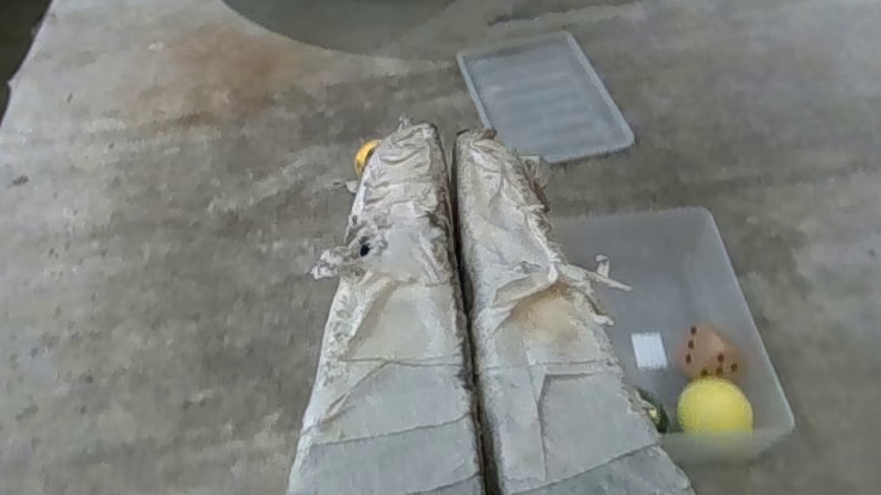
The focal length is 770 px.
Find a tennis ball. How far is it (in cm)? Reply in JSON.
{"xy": [714, 412], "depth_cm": 70.7}
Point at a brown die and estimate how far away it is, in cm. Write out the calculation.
Position in the image: (708, 360)
Edges: (682, 350), (742, 353)
Size in the image = √((742 - 682)² + (353 - 350)²) = 60 px
Real size ≈ 5.5 cm
Depth = focal length × real size / size in the image = 770 × 5.5 / 60 = 70.6 cm
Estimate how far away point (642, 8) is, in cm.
125.7
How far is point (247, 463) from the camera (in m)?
0.788
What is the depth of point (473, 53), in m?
1.223
